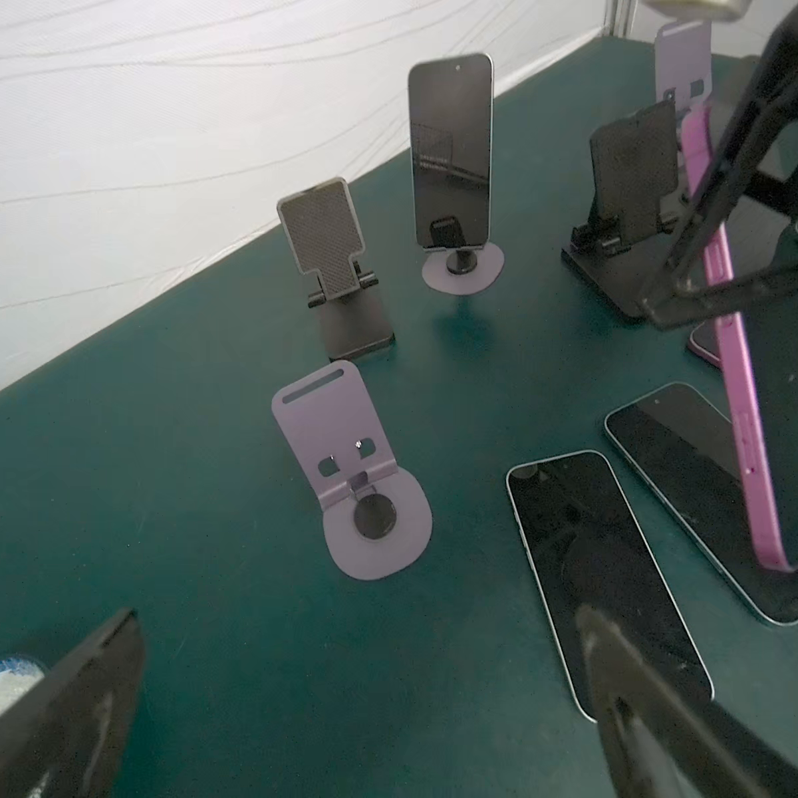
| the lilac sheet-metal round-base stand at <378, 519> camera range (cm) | 34 |
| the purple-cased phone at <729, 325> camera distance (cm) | 14 |
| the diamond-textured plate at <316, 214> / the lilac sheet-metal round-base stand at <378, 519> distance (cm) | 26 |
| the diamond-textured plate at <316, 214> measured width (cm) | 7 |
